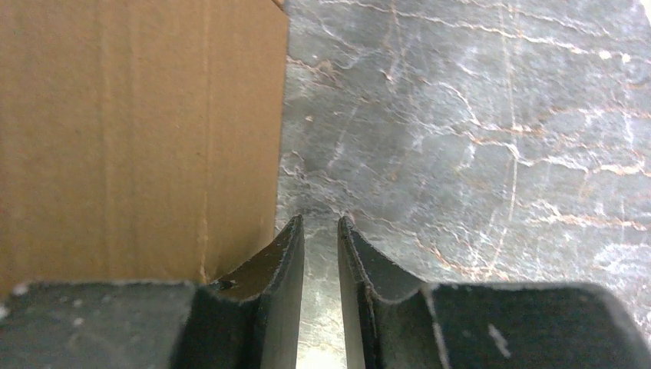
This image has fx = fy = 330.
**Question:** Say the depth of point (290,22). Round it. Say it as you would aloud.
**Answer:** six inches

**Question:** Say the depth of point (458,47). Round it. Say it as you would aloud.
**Answer:** five inches

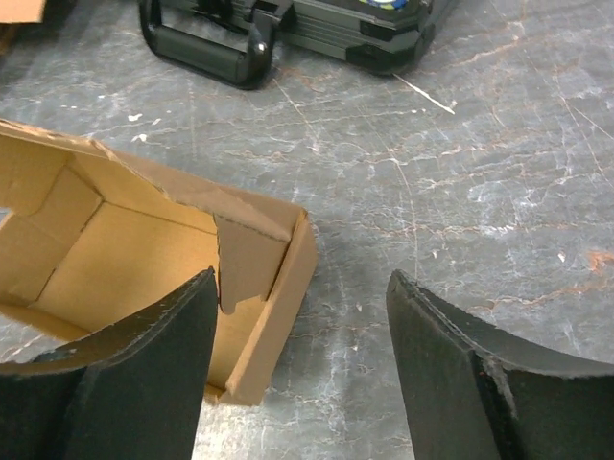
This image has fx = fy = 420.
**Question:** Say the depth of point (115,93). Round it. Say it as you would aloud.
**Answer:** fourteen inches

**Question:** Say the depth of point (498,209). Round it. Say it as you would aloud.
**Answer:** ten inches

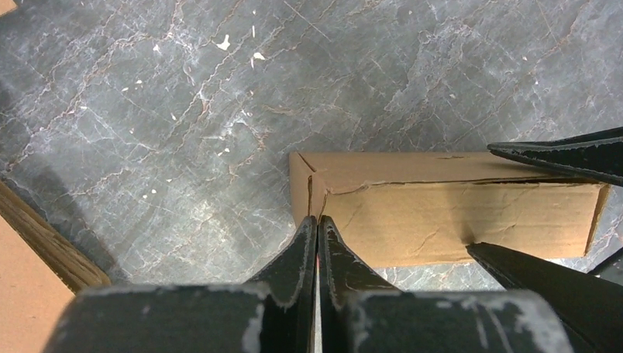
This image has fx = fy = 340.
**Question:** Say the depth of point (387,185). Round it. Say it as you would aloud.
**Answer:** seven inches

**Question:** Say the depth of point (73,19). Round it. Say it as you would aloud.
**Answer:** nine inches

